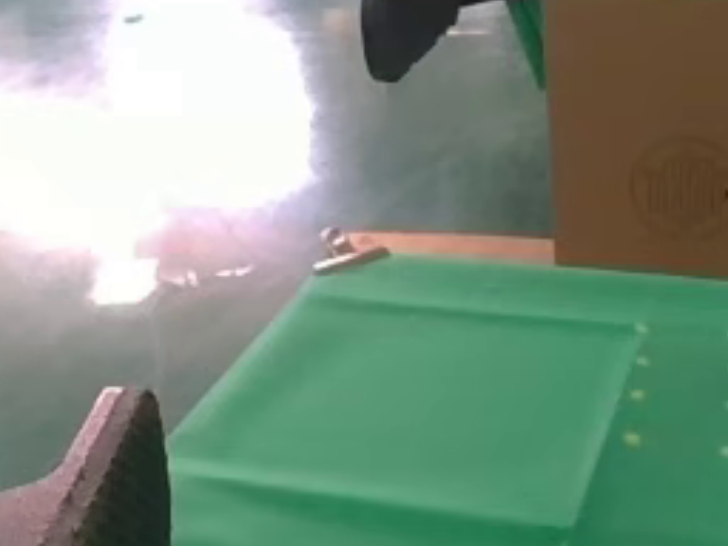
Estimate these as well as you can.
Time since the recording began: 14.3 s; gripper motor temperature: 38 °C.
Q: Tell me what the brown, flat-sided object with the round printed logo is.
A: It looks like a cardboard box.
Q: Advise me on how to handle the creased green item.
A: Grip it gently by an edge so it doesn't crease any further.
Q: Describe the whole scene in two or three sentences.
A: A creased green item with a row of pale dots lies on a dark, shiny greenish surface, with a small metallic piece at its upper left corner. A brown box with a round printed logo stands behind it at the right. A bright glare washes out the upper left, and dark gripper fingers show at the edges.
Q: Tell me the distance from the viewpoint to the brown box at (x=683, y=160).
A: ~5.3 ft
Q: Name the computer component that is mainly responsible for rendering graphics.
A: The GPU (graphics processing unit)
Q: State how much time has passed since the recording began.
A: 14.3 s
Q: distance camera the spot at pixel (x=189, y=359)
A: ~7.4 ft
